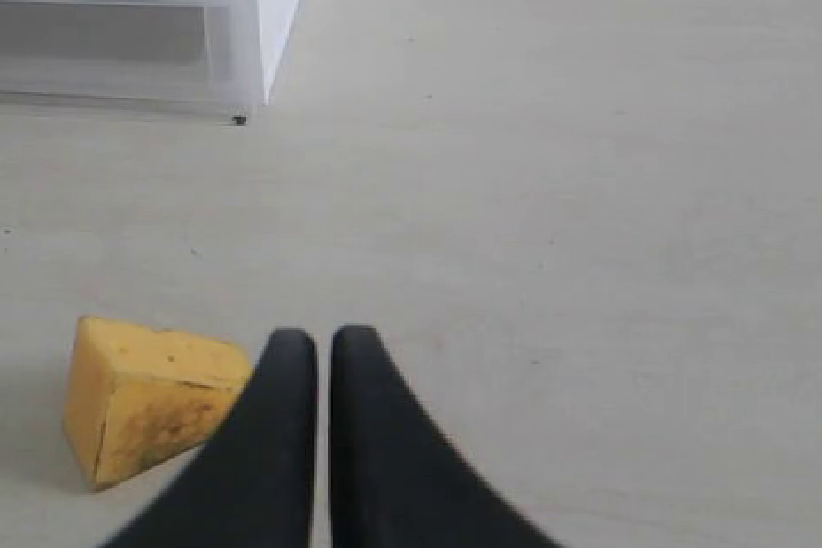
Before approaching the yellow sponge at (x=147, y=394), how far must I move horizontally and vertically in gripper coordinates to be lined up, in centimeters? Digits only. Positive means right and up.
[-5.7, -10.0]
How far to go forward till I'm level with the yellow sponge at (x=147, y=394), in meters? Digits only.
0.139
